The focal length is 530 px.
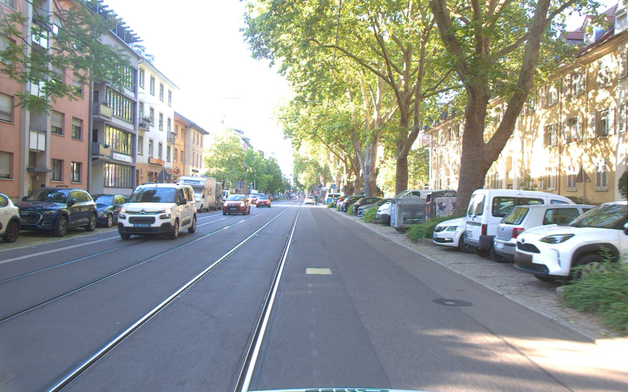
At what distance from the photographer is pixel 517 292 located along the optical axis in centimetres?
893

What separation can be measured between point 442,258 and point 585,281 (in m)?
6.14

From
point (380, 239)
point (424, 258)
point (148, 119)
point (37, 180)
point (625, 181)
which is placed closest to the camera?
point (424, 258)

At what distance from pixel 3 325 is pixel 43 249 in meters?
9.01

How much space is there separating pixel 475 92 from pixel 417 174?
198ft

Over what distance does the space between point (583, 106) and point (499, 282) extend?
2805 cm

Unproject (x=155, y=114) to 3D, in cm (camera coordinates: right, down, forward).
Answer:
(-1725, -787, 5557)

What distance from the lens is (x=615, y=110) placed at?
1186 inches

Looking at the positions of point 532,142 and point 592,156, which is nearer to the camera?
point 592,156

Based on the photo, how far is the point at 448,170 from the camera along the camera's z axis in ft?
209

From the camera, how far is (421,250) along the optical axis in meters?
15.8

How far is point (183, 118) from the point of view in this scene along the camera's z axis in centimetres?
6996

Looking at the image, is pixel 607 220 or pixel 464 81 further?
pixel 464 81

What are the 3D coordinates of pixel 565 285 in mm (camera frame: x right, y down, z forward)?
(3965, 1415, 8491)

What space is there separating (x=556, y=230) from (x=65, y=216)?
16336mm

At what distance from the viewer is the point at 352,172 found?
71.8 meters

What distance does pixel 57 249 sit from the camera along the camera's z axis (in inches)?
559

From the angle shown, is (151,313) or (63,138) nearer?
(151,313)

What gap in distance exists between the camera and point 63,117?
1353 inches

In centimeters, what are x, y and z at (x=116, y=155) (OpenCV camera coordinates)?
(-1667, -295, 4350)

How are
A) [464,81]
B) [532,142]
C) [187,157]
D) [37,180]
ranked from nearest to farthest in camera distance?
[464,81], [37,180], [532,142], [187,157]

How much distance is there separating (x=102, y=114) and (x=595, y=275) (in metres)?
37.7

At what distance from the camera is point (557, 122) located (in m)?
37.0
